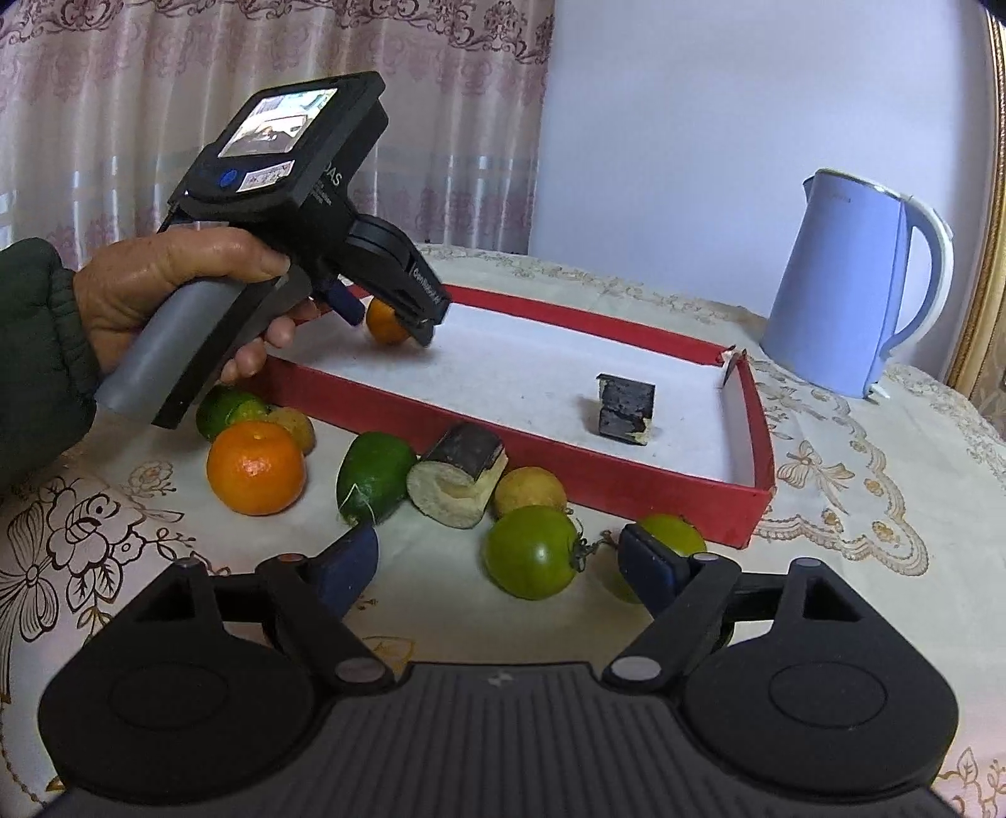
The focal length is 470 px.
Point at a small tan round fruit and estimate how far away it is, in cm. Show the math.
Location: (525, 487)
Edge pixels: (494, 493), (563, 488)
Size in the image = √((563 − 494)² + (493 − 488)²) = 69 px
True size ≈ 2.9 cm
Distance from the camera = focal length × true size / size in the image = 470 × 2.9 / 69 = 19.8 cm
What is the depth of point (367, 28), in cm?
79.7
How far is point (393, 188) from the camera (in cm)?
103.9
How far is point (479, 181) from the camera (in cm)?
124.3
